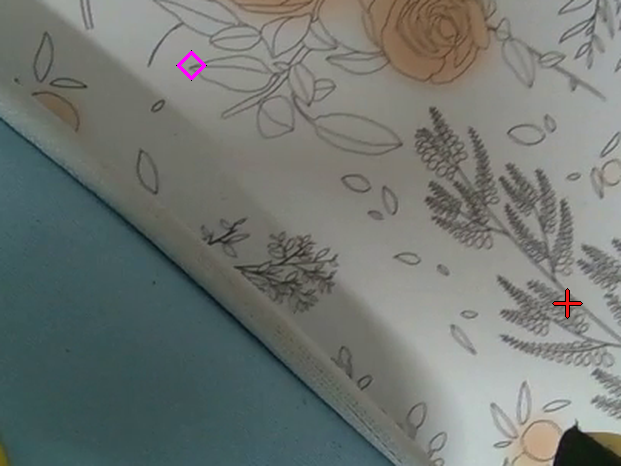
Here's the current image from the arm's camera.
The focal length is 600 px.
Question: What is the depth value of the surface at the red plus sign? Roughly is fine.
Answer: 0.15 m

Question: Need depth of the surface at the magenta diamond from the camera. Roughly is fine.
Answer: 0.13 m

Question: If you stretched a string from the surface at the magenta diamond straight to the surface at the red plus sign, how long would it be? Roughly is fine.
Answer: 0.11 m

